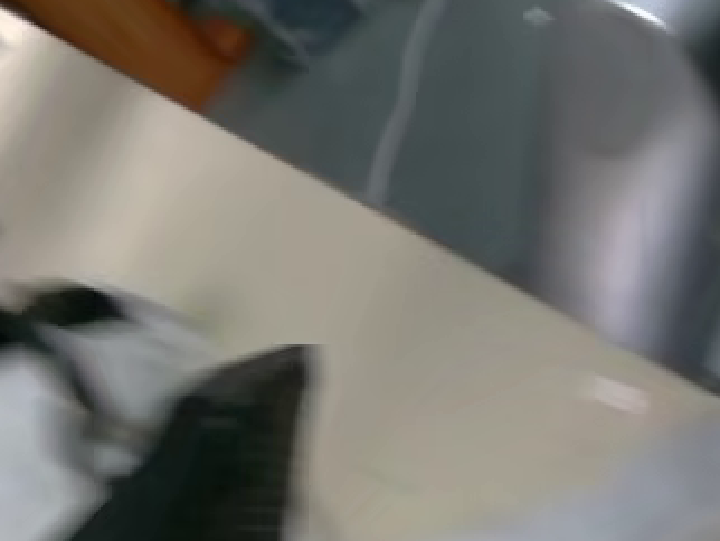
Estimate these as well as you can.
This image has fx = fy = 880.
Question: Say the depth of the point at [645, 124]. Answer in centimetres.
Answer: About 35.7 centimetres from the camera.

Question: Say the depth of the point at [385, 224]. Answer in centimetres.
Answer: About 20.2 centimetres from the camera.

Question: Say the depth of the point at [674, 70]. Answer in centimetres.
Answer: About 34.1 centimetres from the camera.

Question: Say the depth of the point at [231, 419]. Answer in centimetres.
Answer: About 8.0 centimetres from the camera.

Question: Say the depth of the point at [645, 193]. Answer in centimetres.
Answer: About 36.2 centimetres from the camera.

